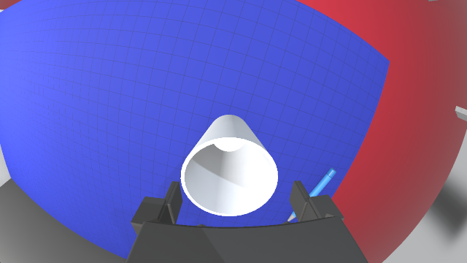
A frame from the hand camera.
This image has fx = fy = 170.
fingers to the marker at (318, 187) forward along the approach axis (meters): 0.119
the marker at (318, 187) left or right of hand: right
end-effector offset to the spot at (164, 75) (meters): left by 0.089, up by 0.079 and forward by 0.129
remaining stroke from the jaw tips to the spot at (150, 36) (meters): 0.128
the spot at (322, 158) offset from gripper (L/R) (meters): right by 0.146
